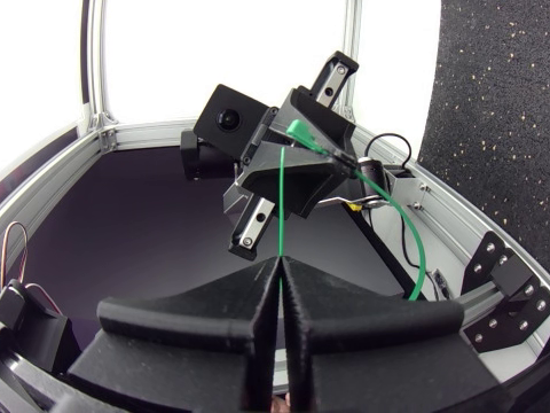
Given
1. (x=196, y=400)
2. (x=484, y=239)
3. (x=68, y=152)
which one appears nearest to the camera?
(x=196, y=400)

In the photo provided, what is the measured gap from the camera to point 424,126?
43.5 cm

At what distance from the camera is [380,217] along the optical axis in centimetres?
62.5

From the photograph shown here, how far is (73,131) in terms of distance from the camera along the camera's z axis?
52.1 cm

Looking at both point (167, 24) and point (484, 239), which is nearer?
point (484, 239)

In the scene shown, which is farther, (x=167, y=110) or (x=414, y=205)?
(x=167, y=110)

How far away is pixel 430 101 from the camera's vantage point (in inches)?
15.53

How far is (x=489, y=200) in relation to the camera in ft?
0.958

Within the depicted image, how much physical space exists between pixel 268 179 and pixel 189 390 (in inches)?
5.18

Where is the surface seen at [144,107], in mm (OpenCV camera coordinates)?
(-385, -286, 659)

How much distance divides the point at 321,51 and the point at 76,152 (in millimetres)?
732

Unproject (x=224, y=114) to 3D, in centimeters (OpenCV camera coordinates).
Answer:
(-3.8, -6.8, 18.2)

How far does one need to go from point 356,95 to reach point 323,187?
665 mm

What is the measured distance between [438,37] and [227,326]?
544mm

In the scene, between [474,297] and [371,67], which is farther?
[371,67]

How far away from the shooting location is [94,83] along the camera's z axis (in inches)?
21.61

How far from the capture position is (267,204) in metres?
0.175

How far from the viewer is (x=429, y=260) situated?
451mm

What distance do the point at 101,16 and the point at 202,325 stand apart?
0.837 metres

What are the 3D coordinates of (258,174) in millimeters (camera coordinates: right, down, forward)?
(-10, -18, 148)

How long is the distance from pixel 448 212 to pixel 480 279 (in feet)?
0.414

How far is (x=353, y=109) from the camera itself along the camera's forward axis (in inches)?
28.56

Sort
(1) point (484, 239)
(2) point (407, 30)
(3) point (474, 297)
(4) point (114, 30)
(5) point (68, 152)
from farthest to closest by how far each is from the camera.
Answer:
(4) point (114, 30) > (5) point (68, 152) > (2) point (407, 30) > (1) point (484, 239) > (3) point (474, 297)
